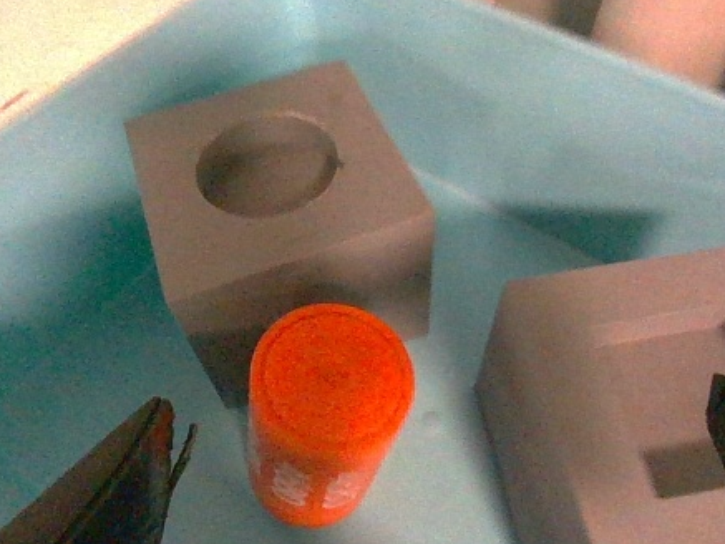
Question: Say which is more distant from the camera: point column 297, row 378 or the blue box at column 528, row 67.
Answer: the blue box at column 528, row 67

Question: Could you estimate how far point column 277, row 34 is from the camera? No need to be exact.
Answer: About 306 millimeters from the camera.

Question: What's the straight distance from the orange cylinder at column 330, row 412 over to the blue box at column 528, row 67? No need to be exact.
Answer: I'd say 163 millimeters.

